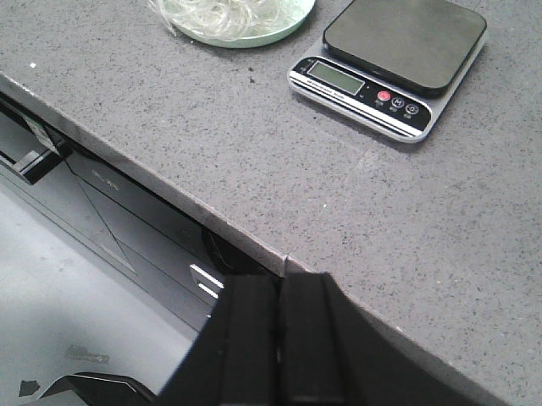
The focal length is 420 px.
Question: Depth-wise, which is further back, the spot at pixel (328, 20) or the spot at pixel (227, 106)?
Answer: spot at pixel (328, 20)

Question: I need the actual distance from the spot at pixel (457, 126) to the spot at pixel (16, 270), not the on-screen one. [mm] Number only.
Answer: 1191

Question: Which of these two is further from the camera: the spot at pixel (41, 135), the spot at pixel (193, 386)?
Answer: spot at pixel (41, 135)

